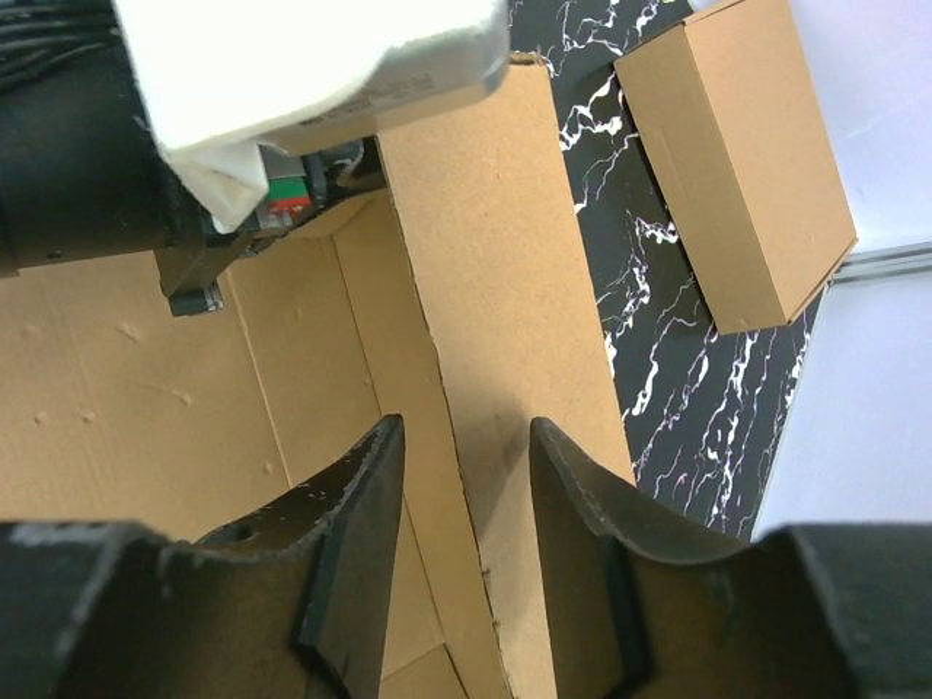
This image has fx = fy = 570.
whats the distance to the box @ column 720, row 93 from the gripper fingers
I need it in cm. Just the number.
41.4
